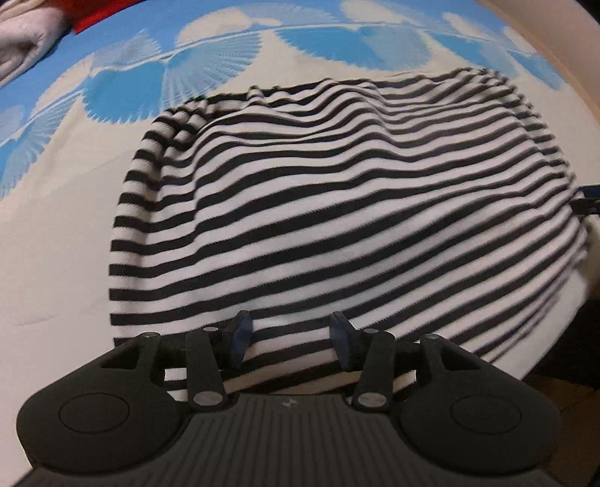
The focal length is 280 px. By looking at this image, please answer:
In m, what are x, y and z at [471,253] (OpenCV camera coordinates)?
(0.112, 0.001, 0.151)

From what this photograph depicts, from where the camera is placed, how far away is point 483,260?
14.8cm

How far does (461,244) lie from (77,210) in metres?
0.334

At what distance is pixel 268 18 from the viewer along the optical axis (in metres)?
0.364

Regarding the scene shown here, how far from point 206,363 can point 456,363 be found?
8.0 cm

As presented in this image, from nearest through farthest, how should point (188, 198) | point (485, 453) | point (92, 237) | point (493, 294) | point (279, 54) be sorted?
point (485, 453) < point (493, 294) < point (188, 198) < point (92, 237) < point (279, 54)

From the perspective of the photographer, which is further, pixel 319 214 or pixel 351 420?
pixel 319 214

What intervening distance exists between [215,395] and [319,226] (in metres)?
0.112

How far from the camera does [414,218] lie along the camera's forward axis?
0.155 meters

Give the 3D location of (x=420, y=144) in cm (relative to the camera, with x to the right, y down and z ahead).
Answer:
(10.0, -8.5, 19.3)

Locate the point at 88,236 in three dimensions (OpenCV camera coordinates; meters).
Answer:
(-0.193, -0.014, 0.213)

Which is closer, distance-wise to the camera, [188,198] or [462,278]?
[462,278]

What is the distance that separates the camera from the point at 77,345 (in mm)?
179

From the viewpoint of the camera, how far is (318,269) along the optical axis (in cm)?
15.5

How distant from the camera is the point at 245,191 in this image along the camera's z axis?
0.162 m

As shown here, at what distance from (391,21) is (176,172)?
1.742 ft

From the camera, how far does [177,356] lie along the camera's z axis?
0.280 ft

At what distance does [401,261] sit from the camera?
15.5cm

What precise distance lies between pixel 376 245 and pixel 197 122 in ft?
0.540

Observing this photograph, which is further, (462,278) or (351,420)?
(462,278)

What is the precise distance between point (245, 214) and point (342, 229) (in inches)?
2.23

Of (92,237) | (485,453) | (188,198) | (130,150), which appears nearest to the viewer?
(485,453)

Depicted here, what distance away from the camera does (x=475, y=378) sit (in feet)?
0.198
